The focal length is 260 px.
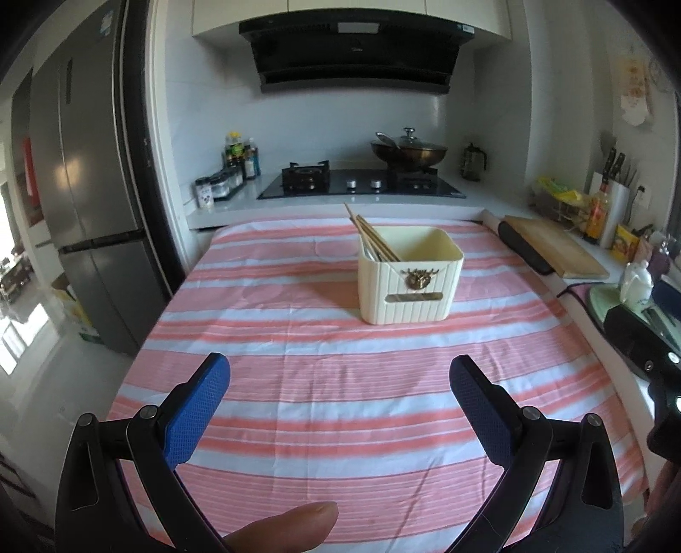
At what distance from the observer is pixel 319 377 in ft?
1.153

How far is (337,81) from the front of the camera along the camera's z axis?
3.003 ft

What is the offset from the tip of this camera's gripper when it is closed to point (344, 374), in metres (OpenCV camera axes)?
(0.010, 0.097, 0.225)

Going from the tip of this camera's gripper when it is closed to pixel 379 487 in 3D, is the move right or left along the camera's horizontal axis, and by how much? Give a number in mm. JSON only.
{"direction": "right", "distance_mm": 45}

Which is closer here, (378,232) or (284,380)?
(284,380)

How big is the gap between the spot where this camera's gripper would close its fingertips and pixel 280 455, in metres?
0.221

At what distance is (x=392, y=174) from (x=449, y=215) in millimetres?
335

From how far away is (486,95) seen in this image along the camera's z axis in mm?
862

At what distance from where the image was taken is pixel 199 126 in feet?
2.587

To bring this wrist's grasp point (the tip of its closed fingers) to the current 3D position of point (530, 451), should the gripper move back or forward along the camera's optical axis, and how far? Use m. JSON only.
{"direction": "back", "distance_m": 0.085}

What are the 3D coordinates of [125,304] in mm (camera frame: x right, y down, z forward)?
(-1006, 109, 944)

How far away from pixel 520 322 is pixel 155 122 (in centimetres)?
105.5

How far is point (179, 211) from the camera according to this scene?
0.740 meters

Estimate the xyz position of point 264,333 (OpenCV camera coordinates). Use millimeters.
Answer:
(-123, 86, 423)

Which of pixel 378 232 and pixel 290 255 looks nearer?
pixel 378 232

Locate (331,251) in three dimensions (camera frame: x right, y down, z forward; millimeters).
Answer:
(-15, -75, 640)

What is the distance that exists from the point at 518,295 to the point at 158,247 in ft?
3.558

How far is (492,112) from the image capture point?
86.5cm

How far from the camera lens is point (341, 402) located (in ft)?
1.045

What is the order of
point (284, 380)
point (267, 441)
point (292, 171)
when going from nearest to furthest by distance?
point (267, 441), point (284, 380), point (292, 171)

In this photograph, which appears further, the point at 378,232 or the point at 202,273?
the point at 202,273

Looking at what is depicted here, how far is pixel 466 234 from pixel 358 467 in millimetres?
681

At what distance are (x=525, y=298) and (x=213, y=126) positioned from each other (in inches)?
49.44

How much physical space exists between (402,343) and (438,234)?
213 mm

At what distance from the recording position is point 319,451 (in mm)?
261

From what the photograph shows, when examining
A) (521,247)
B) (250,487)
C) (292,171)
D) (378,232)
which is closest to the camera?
(250,487)

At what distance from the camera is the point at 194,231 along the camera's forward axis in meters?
0.819
